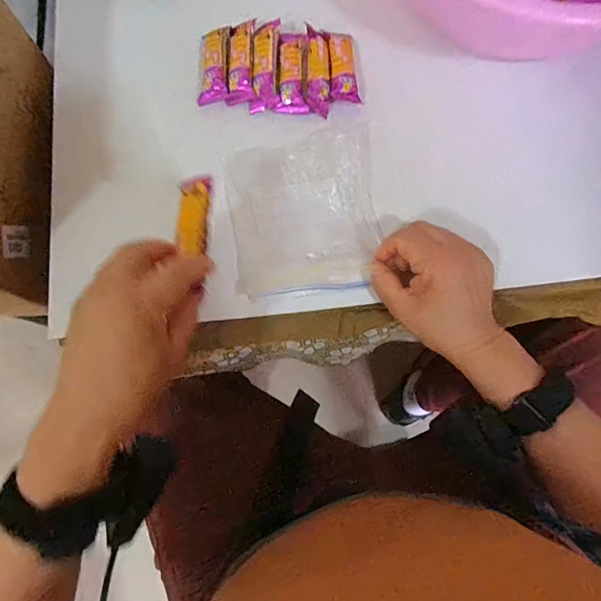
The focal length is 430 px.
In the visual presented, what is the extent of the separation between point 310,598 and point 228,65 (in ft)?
1.442

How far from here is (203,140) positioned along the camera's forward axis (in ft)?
1.342

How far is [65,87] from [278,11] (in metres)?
0.232

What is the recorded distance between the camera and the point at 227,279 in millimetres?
382

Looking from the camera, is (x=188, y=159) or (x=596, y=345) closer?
(x=188, y=159)

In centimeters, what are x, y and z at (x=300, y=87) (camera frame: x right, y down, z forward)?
(0.0, -20.3, 40.6)

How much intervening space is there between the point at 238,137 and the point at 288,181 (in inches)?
2.63

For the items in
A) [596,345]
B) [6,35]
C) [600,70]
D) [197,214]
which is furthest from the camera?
[596,345]

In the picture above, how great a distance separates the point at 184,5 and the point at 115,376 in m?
0.400

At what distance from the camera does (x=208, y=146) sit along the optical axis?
40.7cm

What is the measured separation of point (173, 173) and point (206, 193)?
0.110 m

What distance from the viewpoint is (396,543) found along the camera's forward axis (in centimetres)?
30.9

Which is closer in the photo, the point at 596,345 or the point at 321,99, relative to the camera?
the point at 321,99

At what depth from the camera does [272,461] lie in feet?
1.526

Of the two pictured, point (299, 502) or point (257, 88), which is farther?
point (299, 502)

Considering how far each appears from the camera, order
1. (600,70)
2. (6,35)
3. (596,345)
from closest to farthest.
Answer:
(6,35)
(600,70)
(596,345)

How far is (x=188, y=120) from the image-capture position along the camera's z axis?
413 mm

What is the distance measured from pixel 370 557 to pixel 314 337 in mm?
175

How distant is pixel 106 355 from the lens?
245mm

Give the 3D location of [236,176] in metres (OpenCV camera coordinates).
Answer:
(-0.061, -0.118, 0.404)

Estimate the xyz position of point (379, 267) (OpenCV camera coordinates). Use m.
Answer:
(0.066, -0.028, 0.367)

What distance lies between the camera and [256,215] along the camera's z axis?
398 mm

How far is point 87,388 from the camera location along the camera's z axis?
24.1cm
